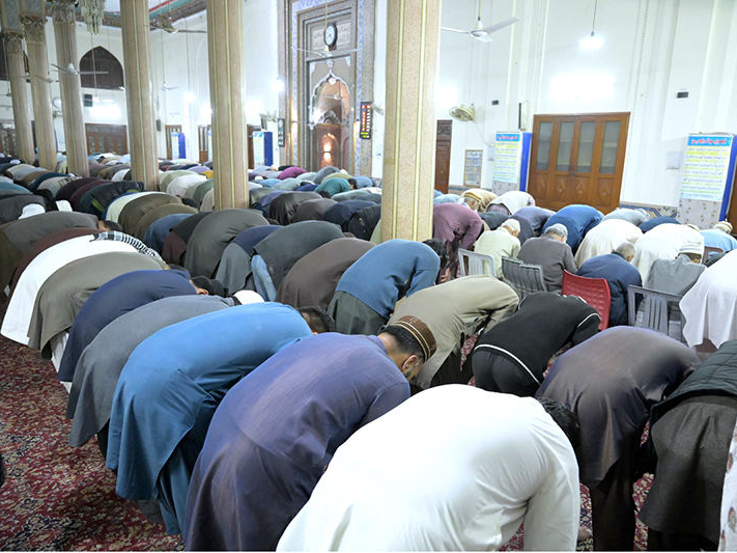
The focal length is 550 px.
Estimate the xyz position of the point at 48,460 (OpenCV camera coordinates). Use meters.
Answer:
(-1.56, 0.90, 2.74)

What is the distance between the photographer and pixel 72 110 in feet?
37.0

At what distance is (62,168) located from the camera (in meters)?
13.2

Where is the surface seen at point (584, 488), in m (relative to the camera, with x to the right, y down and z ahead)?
(0.97, 0.95, 2.44)

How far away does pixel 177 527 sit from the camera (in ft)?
6.81

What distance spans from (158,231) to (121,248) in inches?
54.2

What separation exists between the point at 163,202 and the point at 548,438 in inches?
217

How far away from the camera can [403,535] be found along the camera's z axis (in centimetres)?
113

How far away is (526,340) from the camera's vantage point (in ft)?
7.39

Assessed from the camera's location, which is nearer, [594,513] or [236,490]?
[236,490]

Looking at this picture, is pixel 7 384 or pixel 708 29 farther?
pixel 708 29

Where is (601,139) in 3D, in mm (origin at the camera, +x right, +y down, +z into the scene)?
(4023, -2359, 9401)

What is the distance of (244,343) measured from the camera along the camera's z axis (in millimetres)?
1976

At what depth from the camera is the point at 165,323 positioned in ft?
7.49

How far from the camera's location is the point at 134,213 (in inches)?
230

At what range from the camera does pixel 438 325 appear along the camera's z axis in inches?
102

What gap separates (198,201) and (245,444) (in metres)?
6.93

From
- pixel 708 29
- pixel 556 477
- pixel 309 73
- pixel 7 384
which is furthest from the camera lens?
pixel 309 73

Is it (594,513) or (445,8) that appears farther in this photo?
(445,8)

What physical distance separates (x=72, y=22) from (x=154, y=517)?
11.9m

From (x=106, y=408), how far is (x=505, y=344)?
159 cm

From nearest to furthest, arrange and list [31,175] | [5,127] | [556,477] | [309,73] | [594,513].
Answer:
1. [556,477]
2. [594,513]
3. [31,175]
4. [309,73]
5. [5,127]

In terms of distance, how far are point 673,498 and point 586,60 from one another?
9.28 metres
